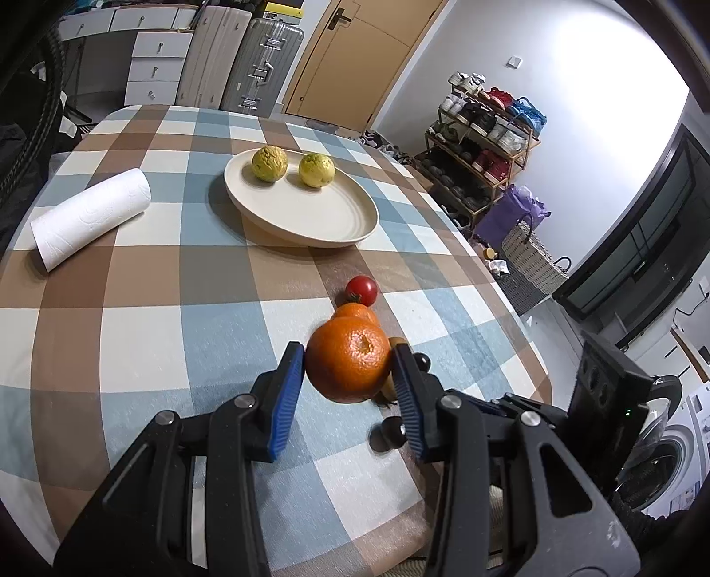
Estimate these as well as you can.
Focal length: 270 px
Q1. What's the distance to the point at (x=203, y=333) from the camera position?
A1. The point at (x=203, y=333) lies at roughly 19.2 centimeters from the camera.

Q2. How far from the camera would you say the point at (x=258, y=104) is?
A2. The point at (x=258, y=104) has a depth from the camera of 154.5 centimeters.

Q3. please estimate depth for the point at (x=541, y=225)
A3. Looking through the camera, the point at (x=541, y=225) is about 155.5 centimeters away.

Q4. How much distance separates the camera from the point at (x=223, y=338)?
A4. From the lens, the point at (x=223, y=338) is about 19.8 centimeters away.

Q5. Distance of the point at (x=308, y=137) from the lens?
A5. The distance from the camera to the point at (x=308, y=137) is 58.0 centimeters.

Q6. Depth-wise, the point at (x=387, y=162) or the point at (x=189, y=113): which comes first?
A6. The nearer to the camera, of the point at (x=387, y=162) and the point at (x=189, y=113), is the point at (x=189, y=113).

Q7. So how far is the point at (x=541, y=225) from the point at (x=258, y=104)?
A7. The vector from the point at (x=541, y=225) to the point at (x=258, y=104) has a length of 217.9 centimeters.

